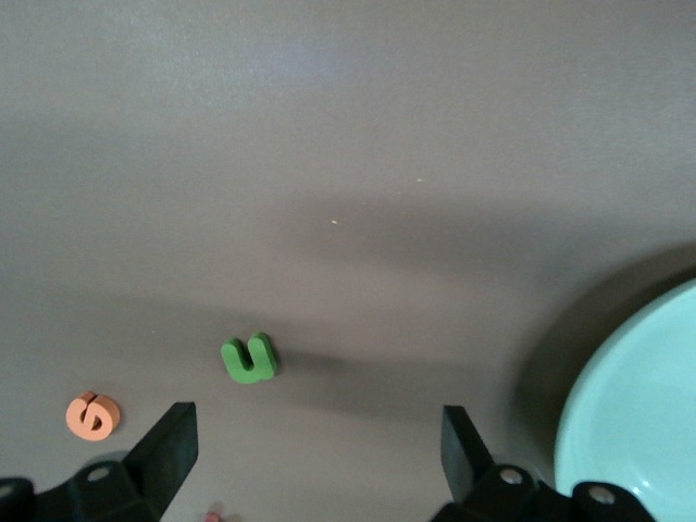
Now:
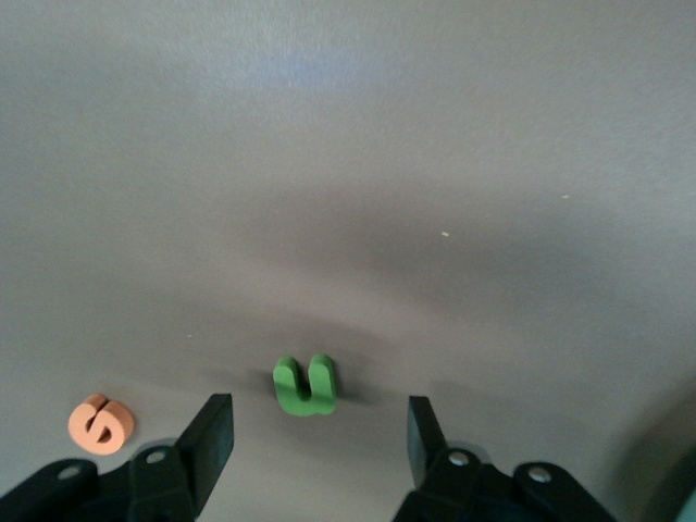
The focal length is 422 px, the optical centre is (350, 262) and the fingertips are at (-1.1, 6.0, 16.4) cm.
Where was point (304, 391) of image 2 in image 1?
[247, 363]
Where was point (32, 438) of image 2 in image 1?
[38, 434]
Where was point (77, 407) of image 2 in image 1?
[71, 402]
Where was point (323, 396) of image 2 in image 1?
[263, 365]
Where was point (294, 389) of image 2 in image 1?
[239, 362]
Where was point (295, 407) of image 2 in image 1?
[242, 376]
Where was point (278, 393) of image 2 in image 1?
[228, 367]
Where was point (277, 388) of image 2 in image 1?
[226, 363]
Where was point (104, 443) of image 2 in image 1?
[97, 430]
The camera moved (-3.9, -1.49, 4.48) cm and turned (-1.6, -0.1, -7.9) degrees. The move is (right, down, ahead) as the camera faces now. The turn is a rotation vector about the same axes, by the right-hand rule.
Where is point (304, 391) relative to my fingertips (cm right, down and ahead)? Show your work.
In image 1: (247, 363)
Lens distortion: small
Without the rotation = (247, 363) rotated by (1.6, 0.1, 7.9) degrees = (236, 336)
Shift in x = 236 - 304 = -68 px
Pixels from centre = 236 - 350 = -114 px
Depth = (focal length * move right - pixels from centre * move ahead) / shift = (422 * (-3.9) - (-114) * 4.48) / (-68) = (-1645.8 - (-510.72)) / (-68) = -1135.08 / (-68) = 16.7 cm
Right of the camera = (x - centre x) * depth / focal length = (304 - 350) * 16.7 / 422 = -1.8 cm
Down from the camera = (y - centre y) * depth / focal length = (391 - 262) * 16.7 / 422 = 5.1 cm
Offset = (right, down, depth) - fingertips = (-1.8, 5.1, 16.7) - (-1.1, 6.0, 16.4) = (-0.7, -0.9, 0.3) cm
Would closing now pinch that exact spot? maybe
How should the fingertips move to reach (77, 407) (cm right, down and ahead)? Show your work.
In image 1: (71, 402)
Lens distortion: small
Without the rotation = (71, 402) rotated by (1.6, 0.1, 7.9) degrees = (59, 350)
Shift in y = 350 - 407 = -57 px
Pixels from centre = 350 - 262 = 88 px
Depth = (focal length * move down - pixels from centre * move ahead) / shift = (422 * (-1.49) - 88 * 4.48) / (-57) = (-628.78 - 394.24) / (-57) = -1023.02 / (-57) = 17.9 cm
Right of the camera = (x - centre x) * depth / focal length = (77 - 350) * 17.9 / 422 = -11.6 cm
Down from the camera = (y - centre y) * depth / focal length = (407 - 262) * 17.9 / 422 = 6.2 cm
Offset = (right, down, depth) - fingertips = (-11.6, 6.2, 17.9) - (-1.1, 6.0, 16.4) = (-10.5, 0.2, 1.5) cm
Would closing now pinch that exact spot? no
